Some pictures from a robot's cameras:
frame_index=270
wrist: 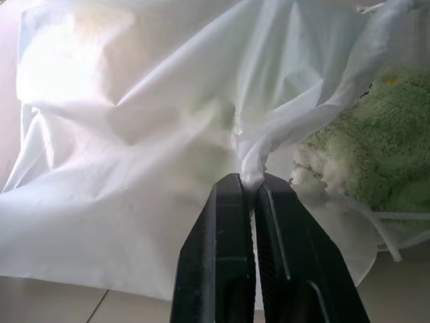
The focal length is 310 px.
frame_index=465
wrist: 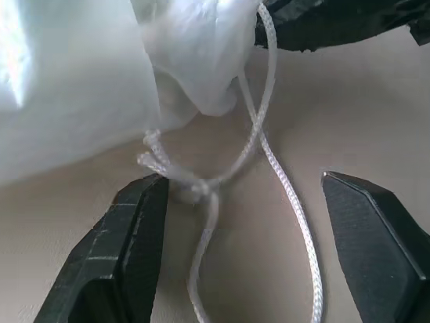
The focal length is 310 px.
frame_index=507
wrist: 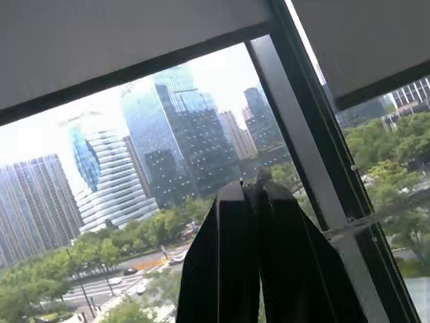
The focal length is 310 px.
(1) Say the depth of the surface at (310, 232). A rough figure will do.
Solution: Approx. 71 mm.
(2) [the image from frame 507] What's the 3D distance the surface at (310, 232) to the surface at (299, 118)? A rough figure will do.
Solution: Approx. 772 mm.
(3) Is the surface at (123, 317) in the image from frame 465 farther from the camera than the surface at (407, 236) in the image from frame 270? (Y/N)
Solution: N.
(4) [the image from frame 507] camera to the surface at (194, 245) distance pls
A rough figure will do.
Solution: Approx. 74 mm.
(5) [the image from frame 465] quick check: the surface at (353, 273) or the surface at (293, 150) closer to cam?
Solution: The surface at (353, 273).
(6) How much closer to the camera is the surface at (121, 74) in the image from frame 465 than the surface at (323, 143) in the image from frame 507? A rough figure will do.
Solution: 729 mm.
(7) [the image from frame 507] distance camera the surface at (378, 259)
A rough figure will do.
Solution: Approx. 812 mm.
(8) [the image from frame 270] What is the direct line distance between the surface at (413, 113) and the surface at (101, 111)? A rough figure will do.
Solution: Approx. 154 mm.
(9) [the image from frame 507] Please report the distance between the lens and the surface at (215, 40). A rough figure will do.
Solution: Approx. 766 mm.
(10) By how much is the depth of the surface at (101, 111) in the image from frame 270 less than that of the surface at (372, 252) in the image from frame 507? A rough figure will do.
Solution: 647 mm.
